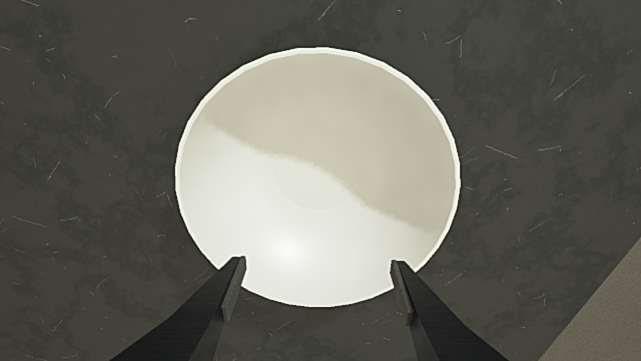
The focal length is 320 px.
What distance lies between the spot at pixel <306, 165> and the tips of the gripper?
Options: 15.3 cm | 2.8 cm | 4.9 cm | 8.6 cm
15.3 cm
From the jaws, how far left or right is the bowl at <317, 175>, in cm?
left by 0.3 cm
What is the vertical displacement of the spot at pixel <233, 345> from the gripper axis in the gripper frame?
Options: down by 23.7 cm | up by 23.7 cm
down by 23.7 cm
What's the forward offset of the spot at pixel <233, 345> from the fingertips along the tool axis?
Options: 15.7 cm | 25.2 cm
15.7 cm
What distance is the spot at pixel <483, 26> from the robot's fingertips?
Options: 21.9 cm | 33.5 cm
21.9 cm
Forward gap along the gripper's pointing direction between gripper tips and the bowl at <317, 175>?
Options: 15.2 cm | 33.3 cm
15.2 cm
The spot at pixel <233, 345> on the left side of the tool?
Options: Yes | No
Yes
